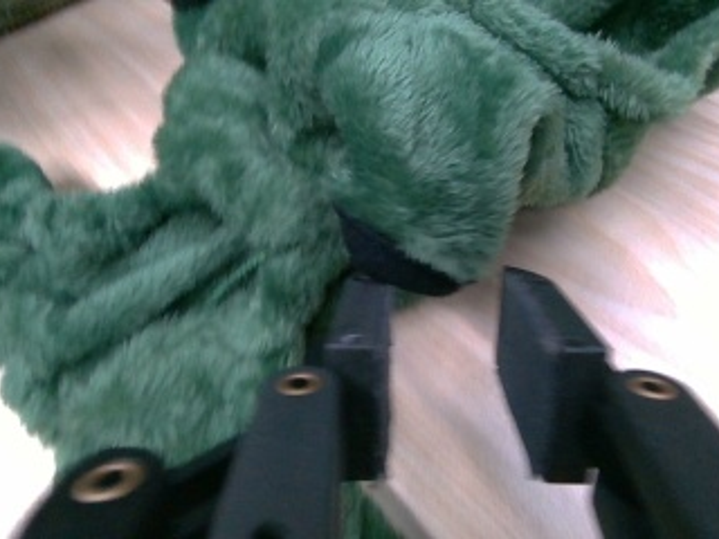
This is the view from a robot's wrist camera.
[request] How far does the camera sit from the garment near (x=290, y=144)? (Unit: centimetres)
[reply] ~14.1 centimetres
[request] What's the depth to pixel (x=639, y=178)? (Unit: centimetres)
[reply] ~16.7 centimetres
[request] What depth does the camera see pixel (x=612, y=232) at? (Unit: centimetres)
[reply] ~15.7 centimetres
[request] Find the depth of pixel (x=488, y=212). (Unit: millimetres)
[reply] ~122 millimetres
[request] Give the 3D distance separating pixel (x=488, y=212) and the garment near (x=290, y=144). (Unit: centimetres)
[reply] ~6.0 centimetres
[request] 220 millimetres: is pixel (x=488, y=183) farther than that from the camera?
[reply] No
